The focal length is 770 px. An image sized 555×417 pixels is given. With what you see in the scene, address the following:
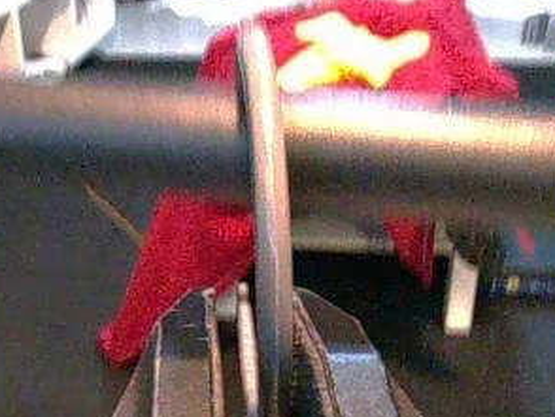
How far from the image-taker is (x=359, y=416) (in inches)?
3.08

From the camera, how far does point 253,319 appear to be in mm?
94

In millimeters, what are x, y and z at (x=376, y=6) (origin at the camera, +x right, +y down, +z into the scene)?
(186, -389, 1516)

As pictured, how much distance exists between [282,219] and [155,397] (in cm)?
2.2

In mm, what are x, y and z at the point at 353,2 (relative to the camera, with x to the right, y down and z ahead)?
(144, -400, 1526)

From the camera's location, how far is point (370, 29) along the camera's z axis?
1.455m

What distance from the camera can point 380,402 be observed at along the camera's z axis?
0.263 feet

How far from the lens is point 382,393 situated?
0.081 meters

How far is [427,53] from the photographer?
4.381 ft

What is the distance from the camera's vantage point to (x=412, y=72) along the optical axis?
1268mm

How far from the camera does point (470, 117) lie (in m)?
0.104

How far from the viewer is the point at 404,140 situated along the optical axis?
10.1cm

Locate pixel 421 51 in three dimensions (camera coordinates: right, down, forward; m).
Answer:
(0.241, -0.267, 1.349)
